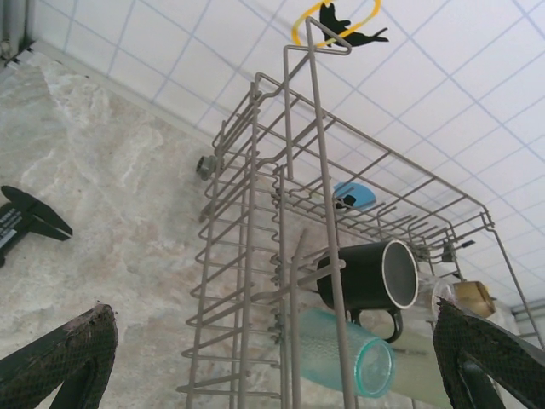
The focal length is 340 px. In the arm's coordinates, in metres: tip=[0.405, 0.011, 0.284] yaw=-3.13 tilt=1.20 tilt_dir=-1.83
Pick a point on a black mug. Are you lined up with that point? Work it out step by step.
Black mug: pixel (379, 276)
Spot straight below the gripper: (90, 406)
Gap right in the picture ~ 0.229 m
Gap up in the picture ~ 0.124 m
Picture right, in the arm's axes = (cos(yaw), sin(yaw)) = (cos(-3.13), sin(-3.13)) = (-1.000, -0.012)
Picture up, in the arm's axes = (-sin(yaw), cos(yaw)) = (0.012, -1.000)
Move = gap right * picture right + gap up * picture up = 0.229 * (-1.000, -0.012) + 0.124 * (0.012, -1.000) = (-0.228, -0.127) m
Target = tip + move = (0.405, 0.011) + (-0.228, -0.127) = (0.177, -0.116) m
Distance to move = sqrt((-0.228)**2 + (-0.127)**2) = 0.261 m
Lined up (within 0.02 m)? 0.261 >= 0.02, so no
